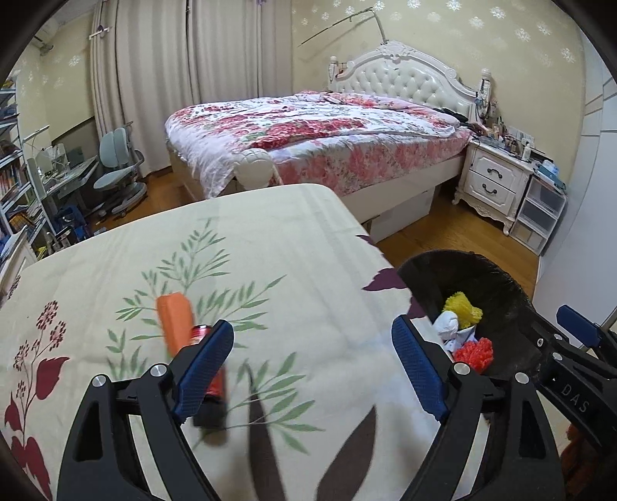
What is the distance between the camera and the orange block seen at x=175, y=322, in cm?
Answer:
Roughly 14.9 cm from the viewpoint.
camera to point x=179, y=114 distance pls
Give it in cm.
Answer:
134.9 cm from the camera.
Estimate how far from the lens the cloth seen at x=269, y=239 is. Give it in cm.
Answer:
Its depth is about 25.6 cm.
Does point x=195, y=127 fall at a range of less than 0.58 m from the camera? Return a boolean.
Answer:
False
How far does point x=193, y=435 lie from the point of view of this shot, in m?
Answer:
Its depth is about 0.107 m.
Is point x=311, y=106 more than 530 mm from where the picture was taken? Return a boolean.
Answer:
True
